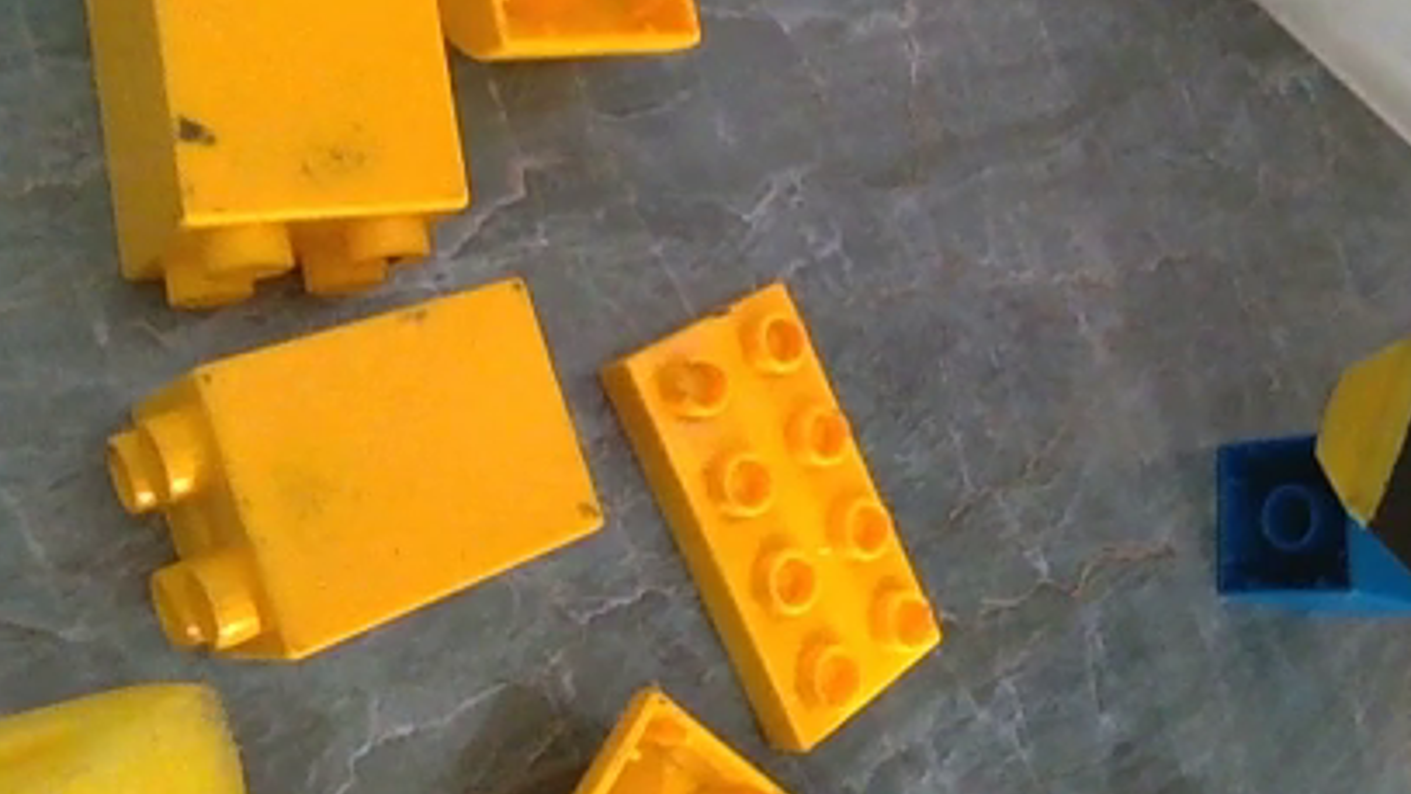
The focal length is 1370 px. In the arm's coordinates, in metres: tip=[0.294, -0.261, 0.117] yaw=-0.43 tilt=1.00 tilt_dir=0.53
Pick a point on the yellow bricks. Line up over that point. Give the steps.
Yellow bricks: pixel (774, 504)
Spot straight below the gripper: (343, 721)
Offset right in the image ≈ 0.056 m
Offset up in the image ≈ 0.030 m
Image right, in the arm's axes = (cos(yaw), sin(yaw)) = (cos(-0.43), sin(-0.43)) = (0.909, -0.417)
Image up, in the arm's axes = (-sin(yaw), cos(yaw)) = (0.417, 0.909)
Move = offset right · image right + offset up · image up = 0.056 · (0.909, -0.417) + 0.030 · (0.417, 0.909) = (0.063, 0.004) m
New position = tip + move = (0.294, -0.261) + (0.063, 0.004) = (0.357, -0.257) m
Length of the move = √(0.063² + 0.004²) = 0.063 m
Lined up already (within 0.02 m)? 0.063 ≥ 0.02, so no
